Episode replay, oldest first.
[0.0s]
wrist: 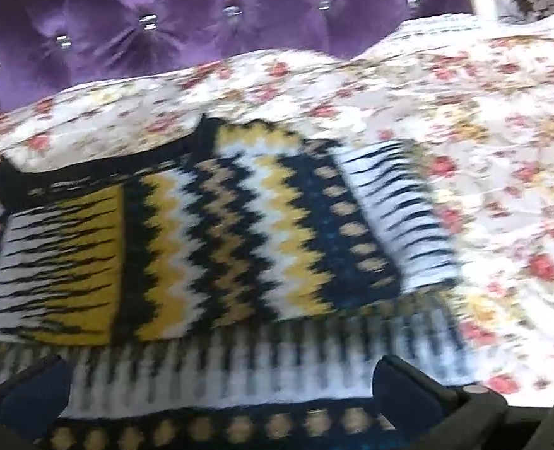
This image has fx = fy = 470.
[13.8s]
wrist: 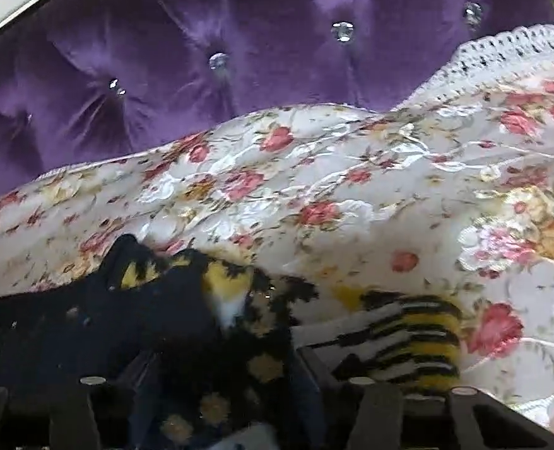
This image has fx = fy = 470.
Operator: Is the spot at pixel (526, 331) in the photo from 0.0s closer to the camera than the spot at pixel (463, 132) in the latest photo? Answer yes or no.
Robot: Yes
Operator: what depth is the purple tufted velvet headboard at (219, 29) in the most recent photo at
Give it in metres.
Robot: ~0.318 meters
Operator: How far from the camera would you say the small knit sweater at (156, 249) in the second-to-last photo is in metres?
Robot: ~0.253 meters
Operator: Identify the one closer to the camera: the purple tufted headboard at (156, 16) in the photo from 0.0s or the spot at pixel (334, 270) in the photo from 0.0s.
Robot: The spot at pixel (334, 270) in the photo from 0.0s
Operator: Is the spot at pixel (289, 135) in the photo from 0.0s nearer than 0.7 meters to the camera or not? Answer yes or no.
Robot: Yes
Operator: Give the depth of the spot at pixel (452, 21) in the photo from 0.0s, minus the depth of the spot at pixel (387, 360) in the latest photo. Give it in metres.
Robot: 0.322 meters
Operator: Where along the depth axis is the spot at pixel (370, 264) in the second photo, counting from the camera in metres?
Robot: ~0.201 meters
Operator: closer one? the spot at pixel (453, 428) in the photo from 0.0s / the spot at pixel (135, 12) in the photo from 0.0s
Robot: The spot at pixel (453, 428) in the photo from 0.0s
